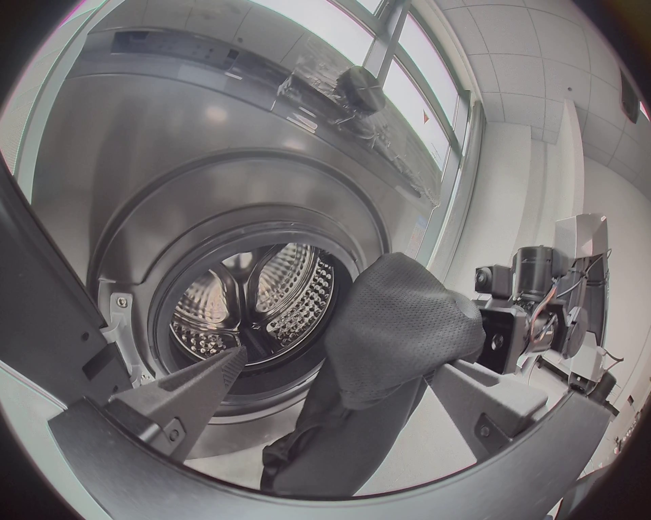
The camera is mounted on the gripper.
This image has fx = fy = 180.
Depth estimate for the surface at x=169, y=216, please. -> Around 4.4 in.
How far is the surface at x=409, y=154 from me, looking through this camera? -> The surface at x=409, y=154 sits about 9.2 in away.
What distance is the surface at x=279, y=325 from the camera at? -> Around 21.1 in.
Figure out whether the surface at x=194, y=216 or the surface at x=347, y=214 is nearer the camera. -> The surface at x=194, y=216.
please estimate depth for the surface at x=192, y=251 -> 5.3 in.
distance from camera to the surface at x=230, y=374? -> It's roughly 3.1 in from the lens.
